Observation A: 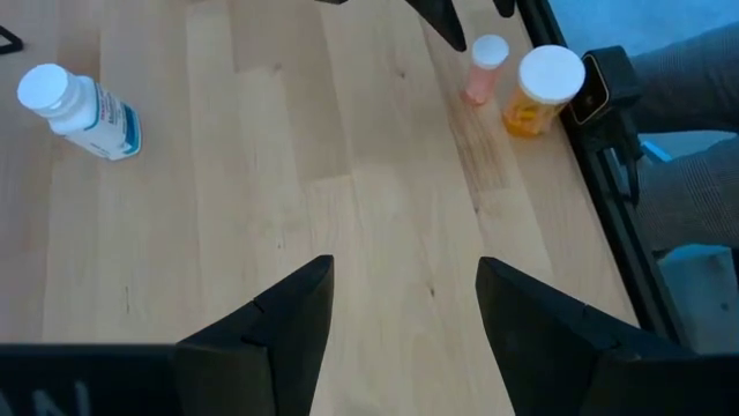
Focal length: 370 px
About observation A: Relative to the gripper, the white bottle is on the left.
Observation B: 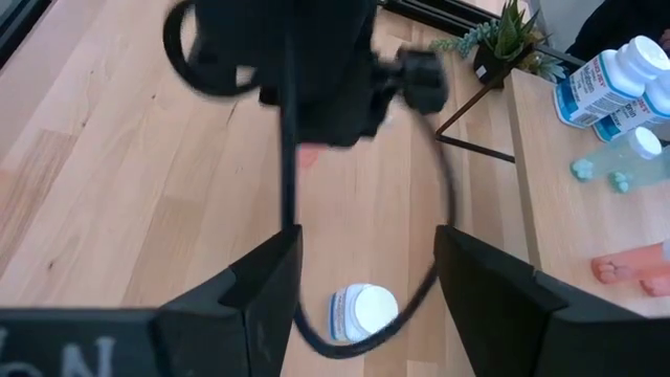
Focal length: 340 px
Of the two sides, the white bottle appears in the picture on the right.
